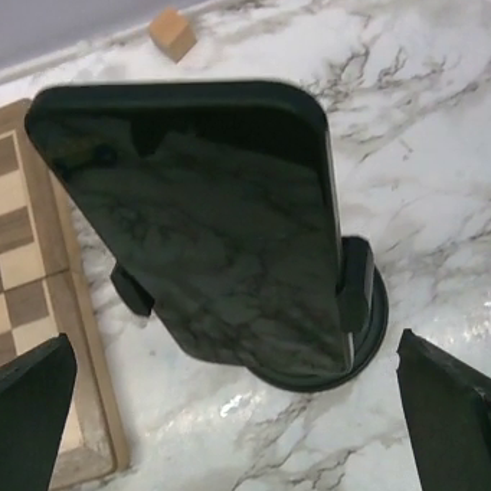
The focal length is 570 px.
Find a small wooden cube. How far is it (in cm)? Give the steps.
Pixel: (172, 33)
Edge pixels: (156, 17), (189, 49)
Span in pixels = sqrt((189 - 156)**2 + (49 - 17)**2) = 46 px
Actual span ~ 3.3 cm
Depth = focal length * actual span / span in pixels = 570 * 3.3 / 46 = 40.9 cm
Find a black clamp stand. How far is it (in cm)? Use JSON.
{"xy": [360, 295], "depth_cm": 17.1}
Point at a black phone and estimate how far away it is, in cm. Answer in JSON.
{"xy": [200, 180], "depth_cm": 13.2}
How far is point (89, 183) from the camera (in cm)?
14.2
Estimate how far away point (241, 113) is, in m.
0.111
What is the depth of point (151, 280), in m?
0.184
